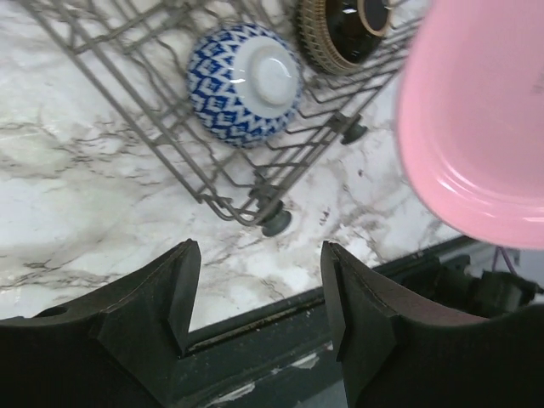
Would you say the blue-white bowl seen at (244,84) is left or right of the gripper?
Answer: Left
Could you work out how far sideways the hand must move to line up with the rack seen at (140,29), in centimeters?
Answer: Left 11.0 centimeters
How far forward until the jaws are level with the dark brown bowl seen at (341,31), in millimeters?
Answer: ~275 millimeters
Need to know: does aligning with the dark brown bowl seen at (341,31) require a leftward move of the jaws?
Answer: No
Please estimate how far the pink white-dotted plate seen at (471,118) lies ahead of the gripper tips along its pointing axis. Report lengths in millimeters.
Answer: ~66 millimeters
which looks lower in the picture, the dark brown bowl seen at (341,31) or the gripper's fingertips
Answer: The gripper's fingertips
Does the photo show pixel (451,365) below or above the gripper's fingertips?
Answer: Below
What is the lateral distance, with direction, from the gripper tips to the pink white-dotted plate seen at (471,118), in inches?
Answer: Right 4.3 inches
